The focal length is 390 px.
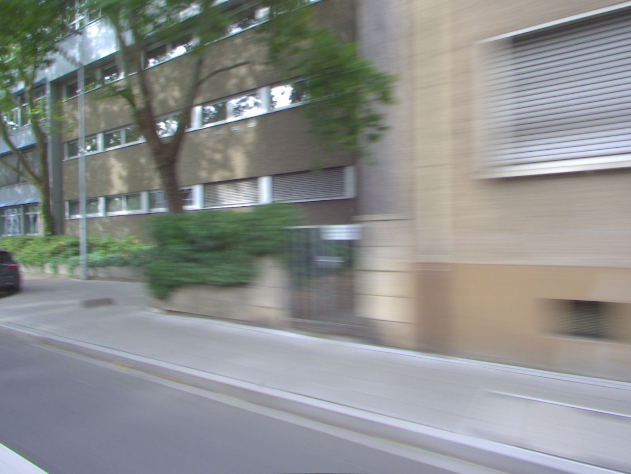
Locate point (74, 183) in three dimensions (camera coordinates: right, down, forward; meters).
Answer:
(-15.87, -3.37, 25.77)

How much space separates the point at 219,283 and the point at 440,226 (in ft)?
11.9

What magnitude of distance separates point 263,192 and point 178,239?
10.0 meters

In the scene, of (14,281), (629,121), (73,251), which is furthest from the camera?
(73,251)

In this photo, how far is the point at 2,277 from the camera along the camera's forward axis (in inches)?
443

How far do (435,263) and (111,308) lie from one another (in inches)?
277

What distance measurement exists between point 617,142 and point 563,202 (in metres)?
0.71

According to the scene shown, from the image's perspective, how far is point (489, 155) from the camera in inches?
169

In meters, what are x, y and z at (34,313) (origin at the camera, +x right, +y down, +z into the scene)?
(-5.83, 1.52, 8.07)

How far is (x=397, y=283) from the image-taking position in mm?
4834

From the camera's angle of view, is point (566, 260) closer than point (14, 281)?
Yes

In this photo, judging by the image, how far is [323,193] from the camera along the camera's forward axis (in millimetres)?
15530

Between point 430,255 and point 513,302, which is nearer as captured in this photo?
point 513,302

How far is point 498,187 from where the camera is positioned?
425 centimetres

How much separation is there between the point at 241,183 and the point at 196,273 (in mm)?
11666

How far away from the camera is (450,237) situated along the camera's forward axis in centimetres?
453

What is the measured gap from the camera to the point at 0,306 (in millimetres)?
8991

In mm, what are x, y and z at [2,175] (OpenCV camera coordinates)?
(-24574, -4602, 30743)

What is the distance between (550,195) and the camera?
3.99 m

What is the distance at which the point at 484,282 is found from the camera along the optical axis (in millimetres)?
4324

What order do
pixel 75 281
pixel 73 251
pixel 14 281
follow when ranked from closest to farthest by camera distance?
pixel 14 281, pixel 75 281, pixel 73 251

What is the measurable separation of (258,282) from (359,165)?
9.40 m

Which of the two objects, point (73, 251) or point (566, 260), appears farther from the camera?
point (73, 251)
